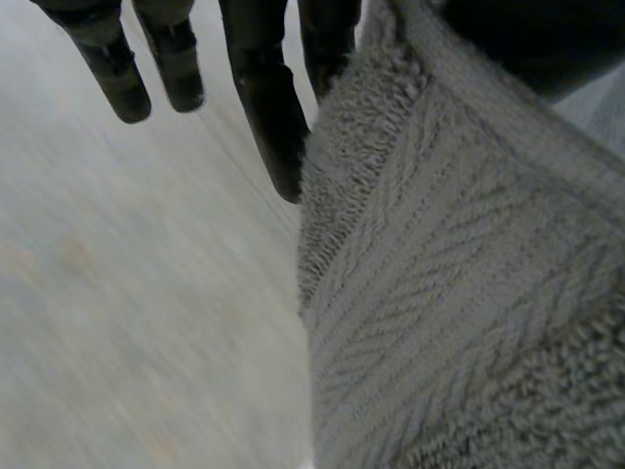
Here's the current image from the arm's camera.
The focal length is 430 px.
Give me the range from the camera to the spot at pixel (69, 256).
(A) 21.0 in
(B) 96.1 in
(C) 44.9 in
Answer:
A
Range to the spot at pixel (210, 231)?
(A) 38.0 in
(B) 23.4 in
Answer:
B
Where along the depth axis is the spot at pixel (157, 126), counting from the camera?
(A) 222.5 in
(B) 105.4 in
(C) 23.6 in
(D) 49.9 in
Answer:
C
Tell me if the spot at pixel (178, 448) is beyond 9.7 in from the camera.
(A) Yes
(B) No
Answer:
A
How much distance separates the camera from the spot at pixel (264, 375)?
(A) 10.4 in
(B) 22.8 in
(C) 4.8 in
(D) 2.2 in
Answer:
B
Find the distance between the spot at pixel (178, 448) and the spot at pixel (264, 375).
(A) 3.7 in
(B) 5.4 in
Answer:
B
What's the distance to the spot at pixel (192, 133) from the camera position?
(A) 16.5 in
(B) 24.2 in
(C) 11.3 in
(D) 35.3 in
Answer:
B
